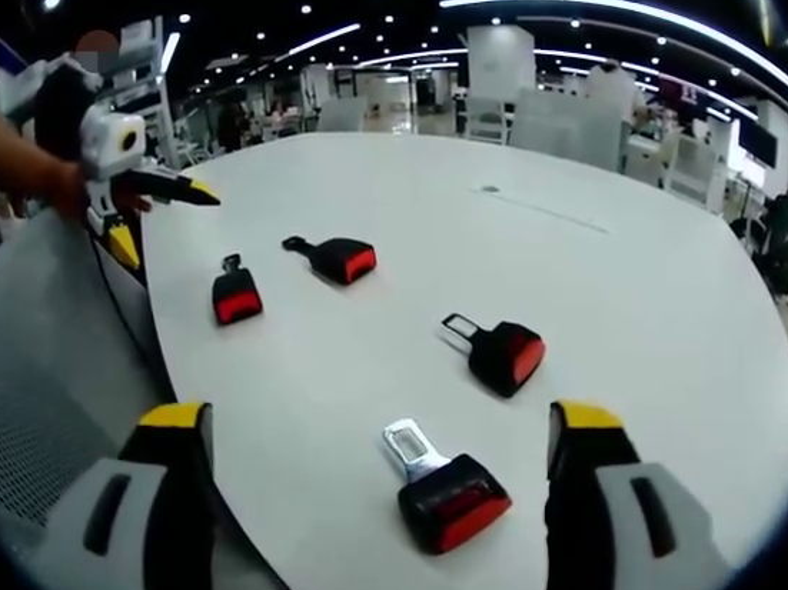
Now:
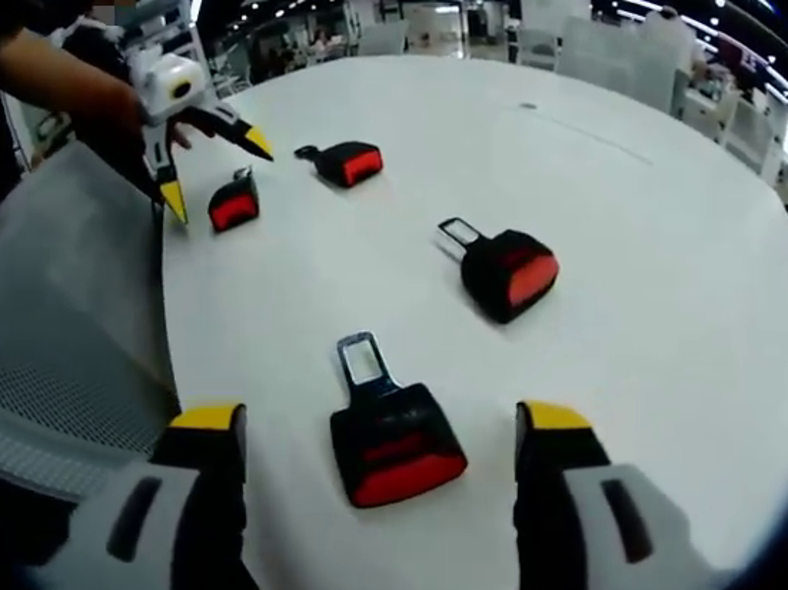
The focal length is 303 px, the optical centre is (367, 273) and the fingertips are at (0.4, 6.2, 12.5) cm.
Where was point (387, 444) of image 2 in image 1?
[453, 501]
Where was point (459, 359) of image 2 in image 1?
[481, 430]
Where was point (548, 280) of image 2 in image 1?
[539, 358]
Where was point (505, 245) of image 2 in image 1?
[504, 335]
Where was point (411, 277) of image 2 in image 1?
[425, 369]
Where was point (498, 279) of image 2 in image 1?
[504, 364]
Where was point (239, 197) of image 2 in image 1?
[242, 293]
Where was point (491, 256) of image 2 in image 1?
[495, 347]
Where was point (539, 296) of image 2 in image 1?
[534, 371]
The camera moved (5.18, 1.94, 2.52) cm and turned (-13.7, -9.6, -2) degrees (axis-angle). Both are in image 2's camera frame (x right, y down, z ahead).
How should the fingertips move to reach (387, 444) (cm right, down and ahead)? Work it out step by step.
Match in image 1: (453, 501)
Lens distortion: too large to triangulate
Estimated depth: about 10.3 cm
Right of the camera: about 0.8 cm
Down from the camera: about 6.6 cm
Offset = (right, down, depth) - fingertips = (0.8, 6.6, 10.3) - (0.4, 6.2, 12.5) = (0.4, 0.4, -2.2) cm
If I closed now, would that point be between the fingertips? yes
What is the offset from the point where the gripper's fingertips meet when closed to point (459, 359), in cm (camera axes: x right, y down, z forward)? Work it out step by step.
Match in image 1: (481, 430)
Lens distortion: too large to triangulate
Estimated depth: about 15.3 cm
Right of the camera: about 4.9 cm
Down from the camera: about 4.6 cm
Offset = (right, down, depth) - fingertips = (4.9, 4.6, 15.3) - (0.4, 6.2, 12.5) = (4.5, -1.6, 2.8) cm
If I closed now, would that point be between the fingertips? no
